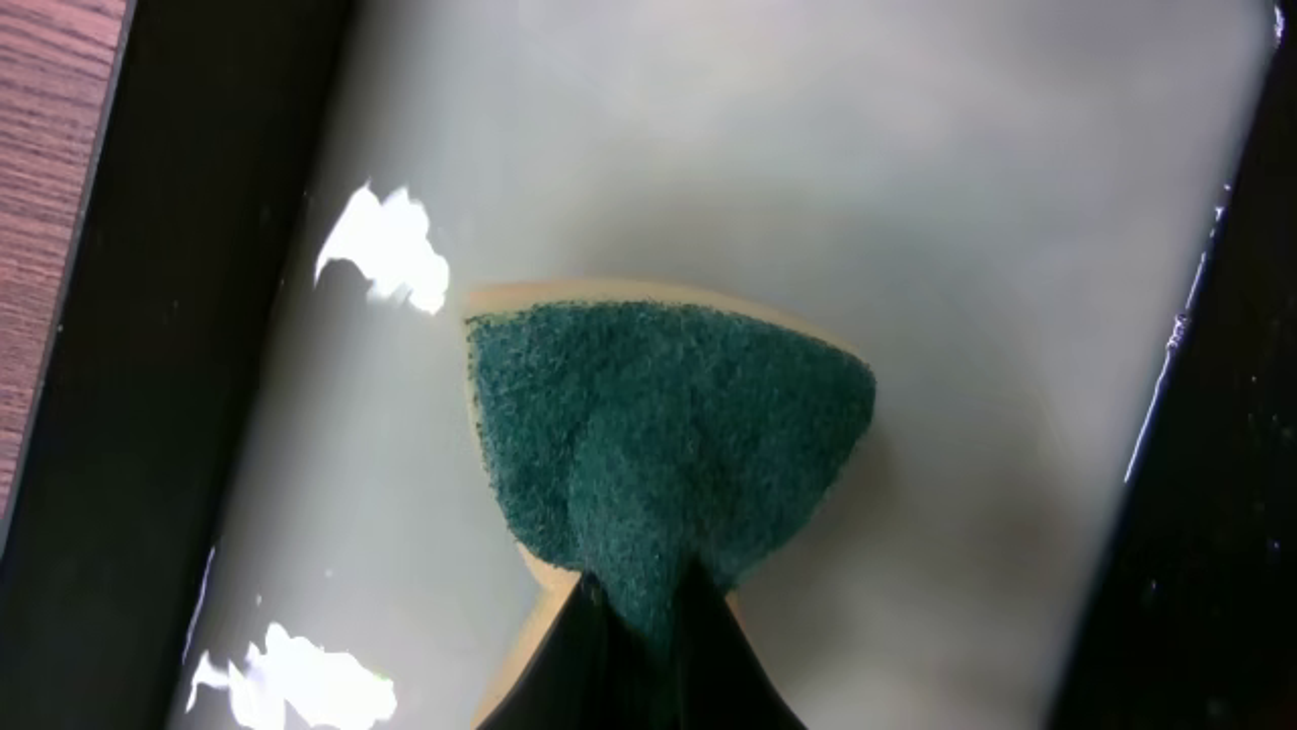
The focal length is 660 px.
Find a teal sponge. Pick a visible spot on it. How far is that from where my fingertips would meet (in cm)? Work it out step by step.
Where the fingertips would meet: at (643, 600), depth ≈ 9.5 cm
Teal sponge: at (673, 414), depth ≈ 9.3 cm
Forward = object depth - fingertip depth = 9.3 - 9.5 = -0.2 cm
Right of the fingertips ≈ 0.4 cm
Down from the fingertips ≈ -2.7 cm
Total distance = √(forward² + right² + down²) = √((-0.2)² + 0.4² + (-2.7)²) = 2.7 cm
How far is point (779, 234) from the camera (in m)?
0.126
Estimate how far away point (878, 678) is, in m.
0.133
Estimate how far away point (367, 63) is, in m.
0.121
